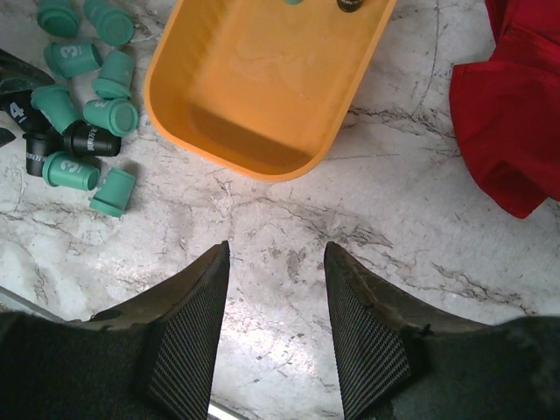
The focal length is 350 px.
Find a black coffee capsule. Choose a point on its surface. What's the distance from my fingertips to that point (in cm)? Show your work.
Where the fingertips would meet: at (268, 253), depth ≈ 14.9 cm
Black coffee capsule: at (84, 139), depth ≈ 32.4 cm
Forward = object depth - fingertip depth = 32.4 - 14.9 = 17.5 cm
Right of the fingertips ≈ -18.2 cm
Down from the fingertips ≈ -8.7 cm
Total distance = sqrt(forward^2 + right^2 + down^2) = sqrt(17.5^2 + (-18.2)^2 + (-8.7)^2) = 26.7 cm
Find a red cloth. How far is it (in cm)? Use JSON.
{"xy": [504, 98], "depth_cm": 29.2}
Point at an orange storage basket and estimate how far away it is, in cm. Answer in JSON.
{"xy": [254, 79], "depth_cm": 33.6}
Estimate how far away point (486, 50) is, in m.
0.316
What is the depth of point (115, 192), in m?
0.323
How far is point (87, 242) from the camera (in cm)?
35.5
